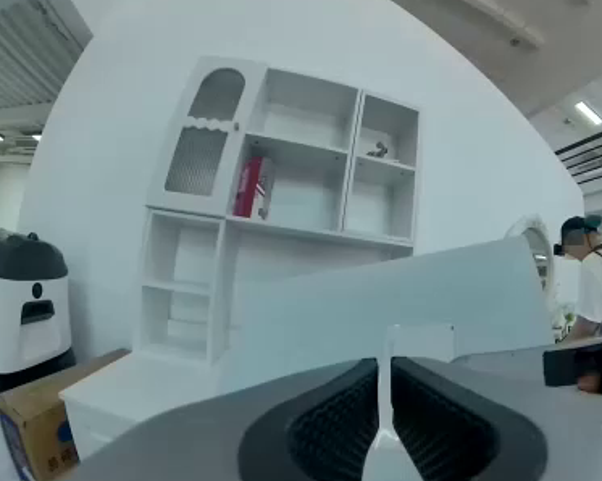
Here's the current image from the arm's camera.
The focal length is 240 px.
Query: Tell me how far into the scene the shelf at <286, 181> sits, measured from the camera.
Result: 112.2 centimetres.
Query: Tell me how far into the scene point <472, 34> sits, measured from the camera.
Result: 281.1 centimetres.
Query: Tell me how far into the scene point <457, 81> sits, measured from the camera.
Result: 124.2 centimetres.
